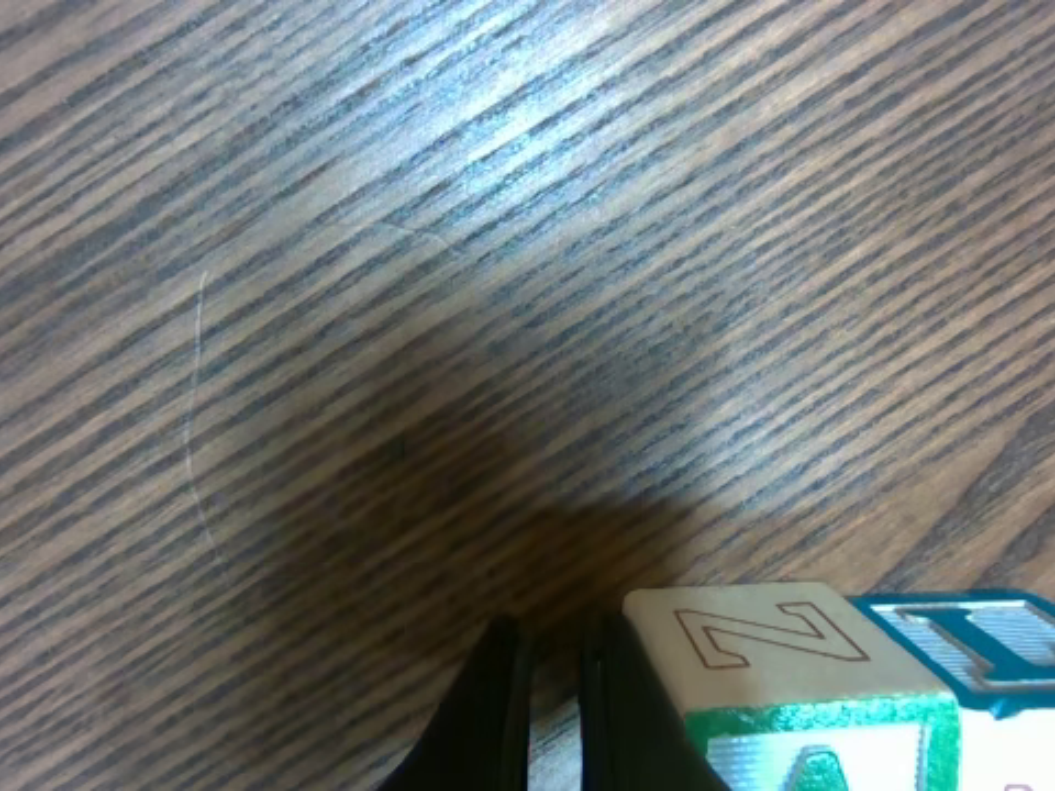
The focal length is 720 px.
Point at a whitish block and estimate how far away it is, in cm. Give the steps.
Location: (816, 712)
Endpoints: (667, 686), (944, 686)
Apparent span = 944 - 667 = 277 px
Physical span ≈ 2.9 cm
Depth = focal length * physical span / apparent span = 720 * 2.9 / 277 = 7.5 cm
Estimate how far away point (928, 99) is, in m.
0.094
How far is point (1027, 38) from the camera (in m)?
0.094
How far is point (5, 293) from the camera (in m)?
0.089
